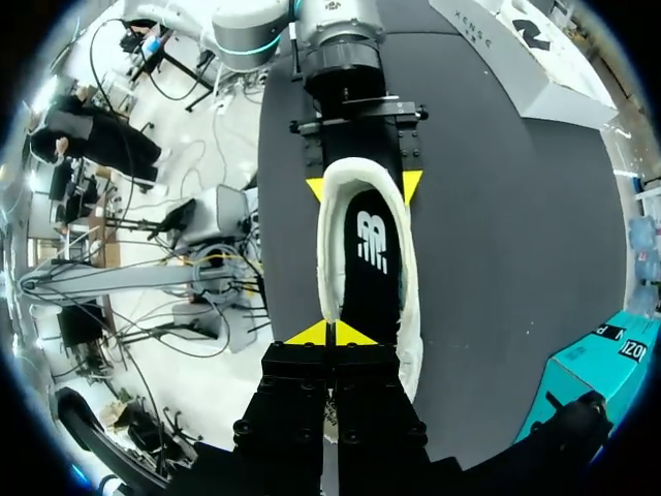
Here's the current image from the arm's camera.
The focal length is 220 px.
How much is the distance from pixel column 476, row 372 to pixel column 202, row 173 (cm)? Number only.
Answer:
172.2
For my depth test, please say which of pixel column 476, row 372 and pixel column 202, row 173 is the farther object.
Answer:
pixel column 202, row 173
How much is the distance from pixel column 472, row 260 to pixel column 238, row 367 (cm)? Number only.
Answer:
149.2
